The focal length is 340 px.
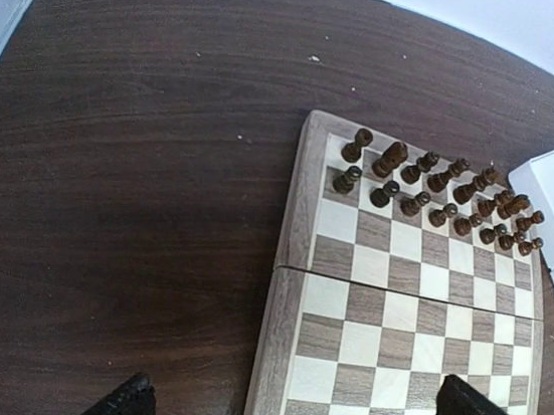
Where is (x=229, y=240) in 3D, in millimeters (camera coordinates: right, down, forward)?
(-36, 25, 253)

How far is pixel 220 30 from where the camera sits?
33.8 cm

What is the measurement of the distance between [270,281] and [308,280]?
0.092ft

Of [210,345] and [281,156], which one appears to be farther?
[281,156]

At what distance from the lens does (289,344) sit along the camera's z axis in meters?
0.208

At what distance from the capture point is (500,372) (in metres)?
0.232

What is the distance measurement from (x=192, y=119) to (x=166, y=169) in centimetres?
5.4

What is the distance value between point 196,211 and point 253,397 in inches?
5.56

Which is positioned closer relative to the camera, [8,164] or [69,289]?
[69,289]

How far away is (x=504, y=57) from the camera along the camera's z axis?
500 millimetres

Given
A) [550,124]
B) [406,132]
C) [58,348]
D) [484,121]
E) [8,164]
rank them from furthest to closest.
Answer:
[550,124] → [484,121] → [406,132] → [8,164] → [58,348]

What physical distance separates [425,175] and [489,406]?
255 mm

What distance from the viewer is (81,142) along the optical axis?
0.255 metres

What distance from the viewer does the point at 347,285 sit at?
23.3 centimetres

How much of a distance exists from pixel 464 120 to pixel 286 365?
363 millimetres

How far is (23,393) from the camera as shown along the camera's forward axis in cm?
17.2

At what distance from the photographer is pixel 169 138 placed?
0.274 m

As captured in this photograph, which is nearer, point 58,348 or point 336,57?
point 58,348

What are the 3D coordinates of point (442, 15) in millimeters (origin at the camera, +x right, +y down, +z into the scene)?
(292, -350, 492)

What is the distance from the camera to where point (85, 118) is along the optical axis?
26.4cm

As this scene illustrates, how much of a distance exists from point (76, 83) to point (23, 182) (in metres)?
0.109

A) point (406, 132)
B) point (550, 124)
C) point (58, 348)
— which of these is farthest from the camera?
point (550, 124)

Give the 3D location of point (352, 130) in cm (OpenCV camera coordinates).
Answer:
(6.6, -6.9, 29.0)
